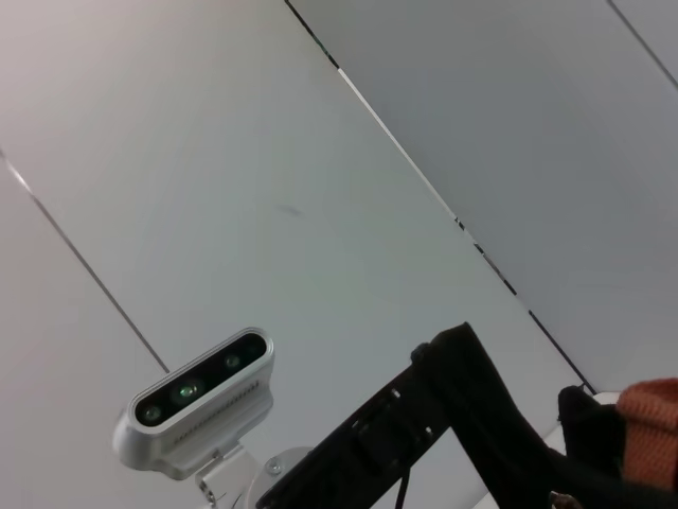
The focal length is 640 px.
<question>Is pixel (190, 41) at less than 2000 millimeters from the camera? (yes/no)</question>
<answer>yes</answer>
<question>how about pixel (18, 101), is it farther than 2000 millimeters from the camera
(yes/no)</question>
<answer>no</answer>
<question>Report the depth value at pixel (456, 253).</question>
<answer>874 millimeters</answer>
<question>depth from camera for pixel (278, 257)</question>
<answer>830 millimeters</answer>
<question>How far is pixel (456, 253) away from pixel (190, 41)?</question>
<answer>452 millimeters</answer>
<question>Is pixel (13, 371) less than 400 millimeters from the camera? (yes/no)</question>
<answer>no</answer>
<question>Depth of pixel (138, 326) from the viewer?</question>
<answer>788 millimeters</answer>
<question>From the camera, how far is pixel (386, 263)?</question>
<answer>855 millimeters</answer>
